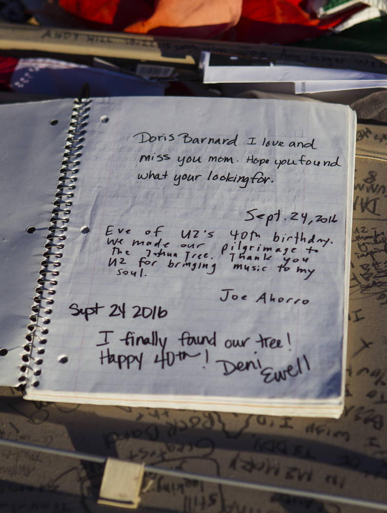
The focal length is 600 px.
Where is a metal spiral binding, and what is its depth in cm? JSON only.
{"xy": [53, 247], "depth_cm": 44.8}
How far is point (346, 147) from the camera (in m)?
0.46
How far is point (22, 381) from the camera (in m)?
0.42
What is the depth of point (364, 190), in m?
0.47
